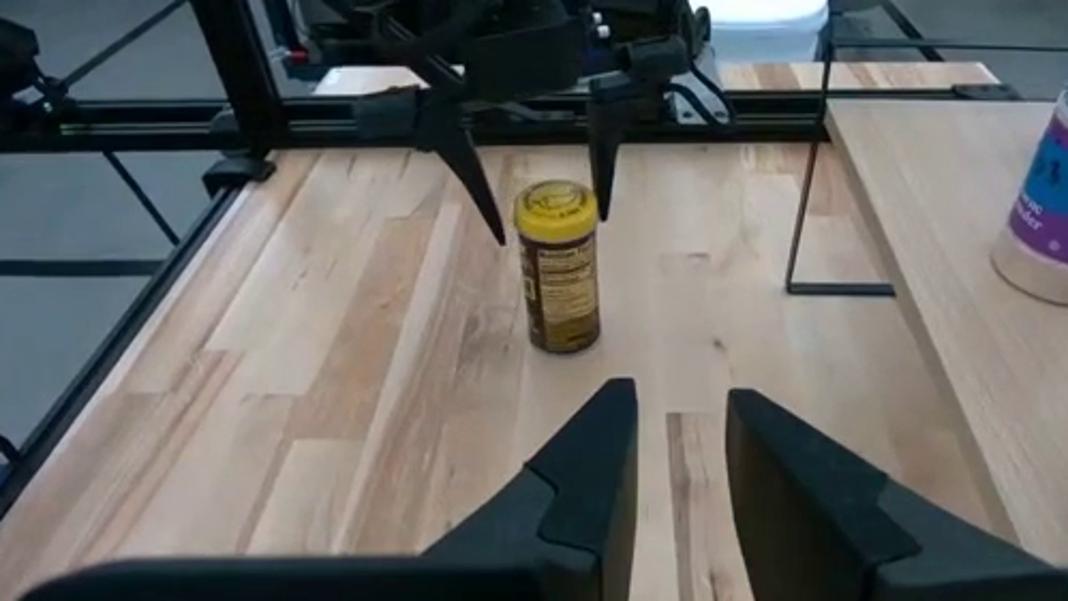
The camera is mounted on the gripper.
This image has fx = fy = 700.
Q: The yellow lid @ [557, 204]: how wide?
A: 4.6 centimetres.
Q: Camera distance of the yellow lid @ [557, 204]?
A: 39.6 centimetres.
